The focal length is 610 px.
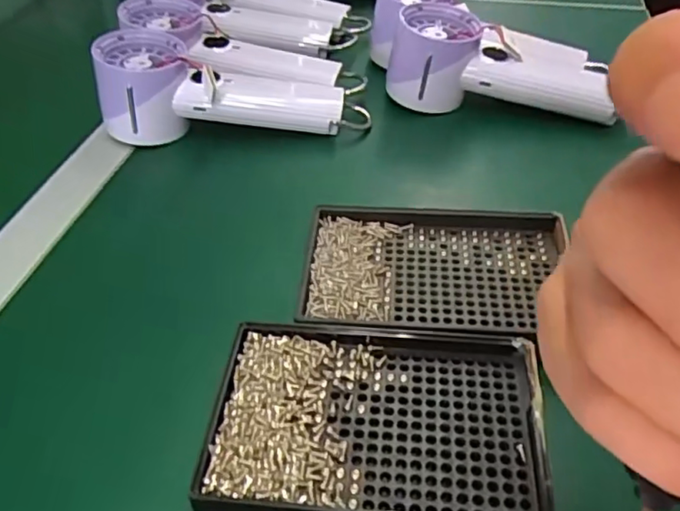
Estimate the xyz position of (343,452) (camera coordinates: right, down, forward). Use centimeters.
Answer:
(0.1, 8.2, 25.4)

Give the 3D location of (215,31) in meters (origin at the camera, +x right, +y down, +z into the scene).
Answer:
(-0.103, -0.184, 0.504)

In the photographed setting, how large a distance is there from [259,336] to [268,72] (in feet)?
0.835

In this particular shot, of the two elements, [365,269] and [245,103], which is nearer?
[365,269]

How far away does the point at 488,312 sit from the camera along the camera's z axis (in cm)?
31.1

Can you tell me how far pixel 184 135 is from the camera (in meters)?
0.460

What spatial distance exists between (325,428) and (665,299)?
6.86 inches

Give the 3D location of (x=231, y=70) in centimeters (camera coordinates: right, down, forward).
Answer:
(-8.3, -14.1, 46.6)

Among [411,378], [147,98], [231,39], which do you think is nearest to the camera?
[411,378]

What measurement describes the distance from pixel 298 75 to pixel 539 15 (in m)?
0.321

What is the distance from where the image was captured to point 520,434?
258 mm

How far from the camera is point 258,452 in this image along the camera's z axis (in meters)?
0.250

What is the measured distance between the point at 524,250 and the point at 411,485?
0.157 meters

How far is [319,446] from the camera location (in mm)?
255

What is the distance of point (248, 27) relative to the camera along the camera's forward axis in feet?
1.748

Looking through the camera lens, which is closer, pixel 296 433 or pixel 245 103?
pixel 296 433

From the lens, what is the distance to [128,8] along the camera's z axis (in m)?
0.491

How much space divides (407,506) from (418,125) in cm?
31.2

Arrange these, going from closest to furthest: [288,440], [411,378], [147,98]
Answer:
[288,440] < [411,378] < [147,98]

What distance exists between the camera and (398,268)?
1.100 ft

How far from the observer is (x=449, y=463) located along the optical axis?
0.250 m

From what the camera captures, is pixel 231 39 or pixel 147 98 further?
pixel 231 39

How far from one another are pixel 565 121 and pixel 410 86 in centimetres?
12.0
